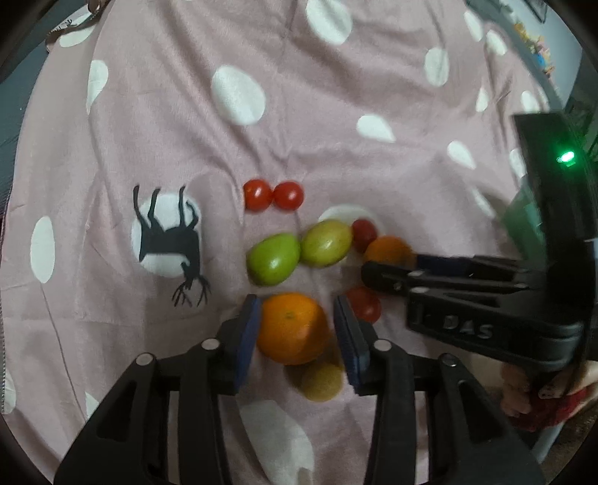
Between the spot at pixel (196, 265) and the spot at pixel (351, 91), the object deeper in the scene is the spot at pixel (351, 91).
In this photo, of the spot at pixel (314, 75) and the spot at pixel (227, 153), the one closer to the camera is the spot at pixel (227, 153).
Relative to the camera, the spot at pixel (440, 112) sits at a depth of 30.4 centimeters.
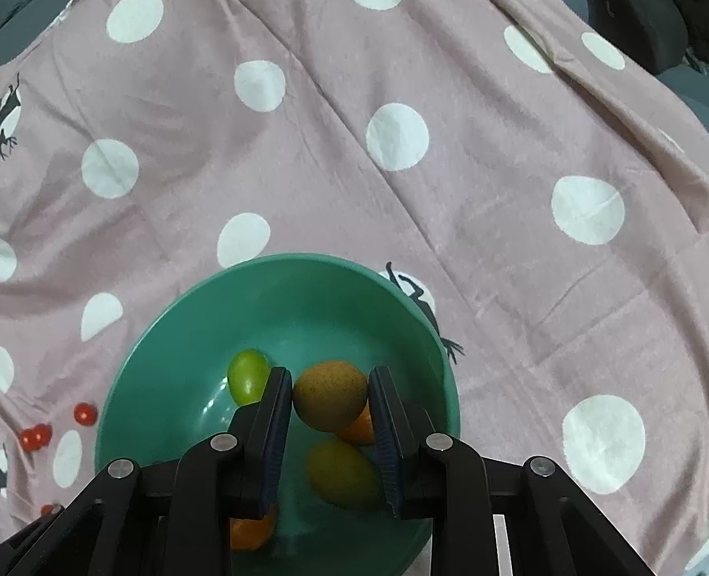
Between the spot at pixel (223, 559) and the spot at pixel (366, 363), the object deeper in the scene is the spot at pixel (366, 363).
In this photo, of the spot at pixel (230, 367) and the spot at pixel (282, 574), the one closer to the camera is the spot at pixel (282, 574).
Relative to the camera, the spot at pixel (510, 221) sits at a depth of 27.2 centimeters.
